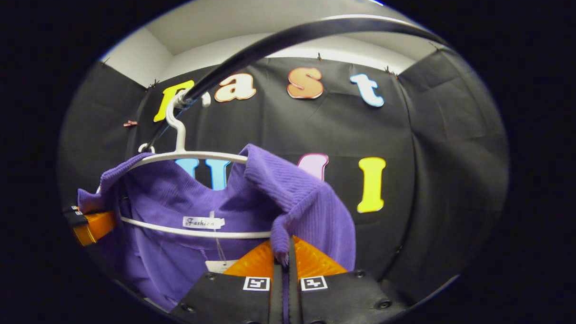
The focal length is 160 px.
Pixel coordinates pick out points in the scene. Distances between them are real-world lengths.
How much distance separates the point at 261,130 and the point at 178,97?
0.563 m

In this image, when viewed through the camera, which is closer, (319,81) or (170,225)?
(170,225)

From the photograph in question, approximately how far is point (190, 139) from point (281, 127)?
1.542 ft

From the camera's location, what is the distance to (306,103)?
2.355 feet

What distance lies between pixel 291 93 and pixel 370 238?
3.195 feet

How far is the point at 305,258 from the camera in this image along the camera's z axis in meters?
0.092

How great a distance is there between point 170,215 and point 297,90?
80.2 centimetres

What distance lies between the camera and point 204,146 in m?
0.660

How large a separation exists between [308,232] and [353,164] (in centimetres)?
62.5

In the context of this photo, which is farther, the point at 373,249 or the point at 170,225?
the point at 373,249

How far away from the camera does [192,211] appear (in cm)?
16.4

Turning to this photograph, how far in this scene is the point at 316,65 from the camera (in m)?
0.765

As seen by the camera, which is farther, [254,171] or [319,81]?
[319,81]

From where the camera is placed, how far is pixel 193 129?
66.5cm

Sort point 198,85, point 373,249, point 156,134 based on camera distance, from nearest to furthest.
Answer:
point 198,85, point 156,134, point 373,249

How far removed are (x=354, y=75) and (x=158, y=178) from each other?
107.3cm

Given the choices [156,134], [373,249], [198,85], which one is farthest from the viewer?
[373,249]

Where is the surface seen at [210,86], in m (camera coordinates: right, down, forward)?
(-0.075, -0.085, 0.118)

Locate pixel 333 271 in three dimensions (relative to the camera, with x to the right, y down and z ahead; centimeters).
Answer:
(3.0, 7.9, 7.0)

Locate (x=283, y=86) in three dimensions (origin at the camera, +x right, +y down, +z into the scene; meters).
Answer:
(-0.022, -0.465, 0.730)

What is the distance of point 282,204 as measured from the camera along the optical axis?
12.6 cm

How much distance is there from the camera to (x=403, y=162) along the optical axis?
0.698 metres

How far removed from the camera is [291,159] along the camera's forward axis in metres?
0.676
